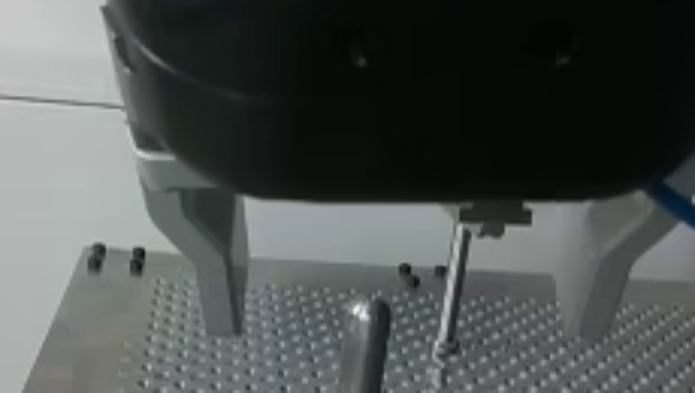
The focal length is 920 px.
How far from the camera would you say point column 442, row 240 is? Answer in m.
1.208
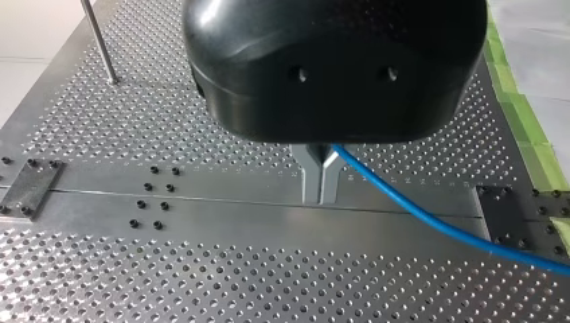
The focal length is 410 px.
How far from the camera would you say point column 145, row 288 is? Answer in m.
0.463
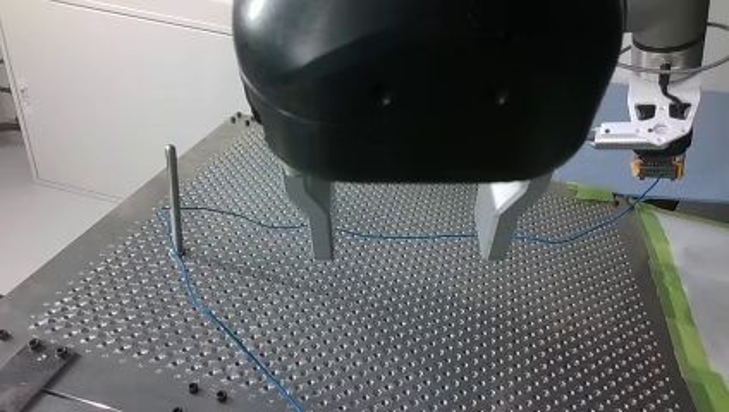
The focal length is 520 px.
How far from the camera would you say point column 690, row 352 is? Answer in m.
0.672
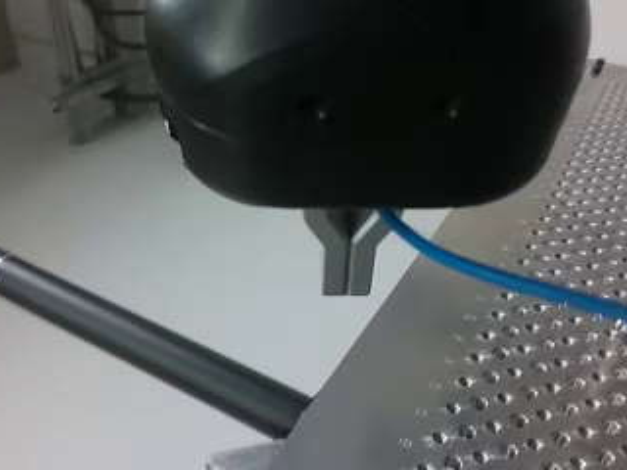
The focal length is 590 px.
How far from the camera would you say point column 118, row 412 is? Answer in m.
1.151
